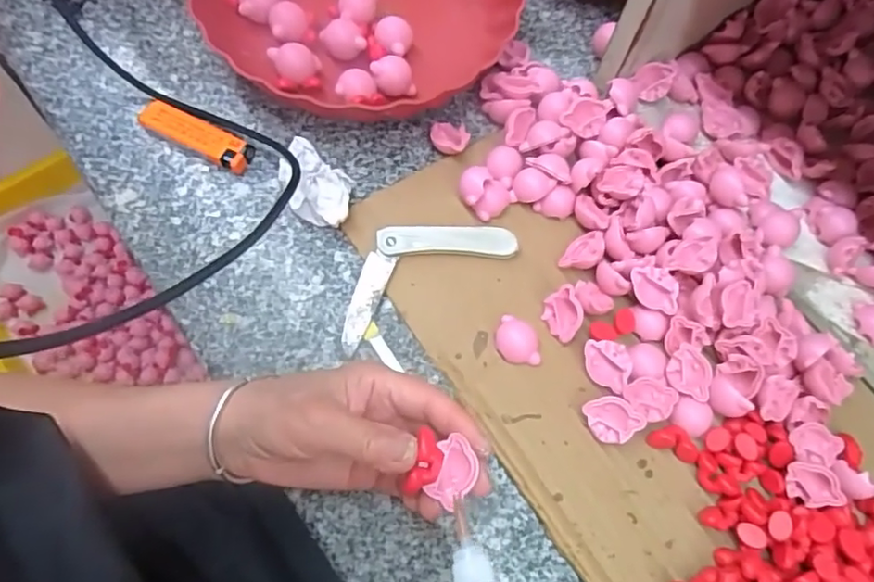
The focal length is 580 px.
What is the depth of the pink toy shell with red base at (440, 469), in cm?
28.5
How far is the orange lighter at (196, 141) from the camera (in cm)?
41.8
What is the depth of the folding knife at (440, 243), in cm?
39.6
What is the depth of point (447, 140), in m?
0.432
